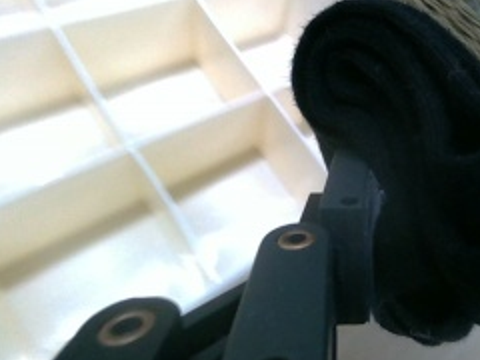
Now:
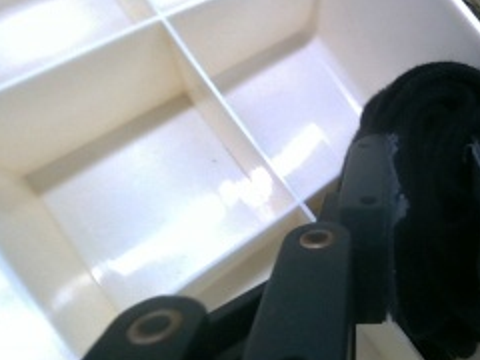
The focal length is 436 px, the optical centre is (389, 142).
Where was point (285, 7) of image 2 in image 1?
[266, 6]
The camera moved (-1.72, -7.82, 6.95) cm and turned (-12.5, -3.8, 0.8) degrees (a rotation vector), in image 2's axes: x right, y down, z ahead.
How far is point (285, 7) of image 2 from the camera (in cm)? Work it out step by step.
Same point in image 1: (266, 6)
Lens distortion: small
Corrected for the turn = (266, 6) rotated by (12.5, 3.8, -0.8) degrees = (284, -103)
Disparity in y = -103 - 7 = -110 px
Pixels from centre = -103 - 142 = -245 px
Depth = (focal length × move down - pixels from centre × move ahead) / disparity = (436 × (-7.82) - (-245) × 6.95) / (-110) = (-3409.52 - (-1702.75)) / (-110) = -1706.77 / (-110) = 15.5 cm
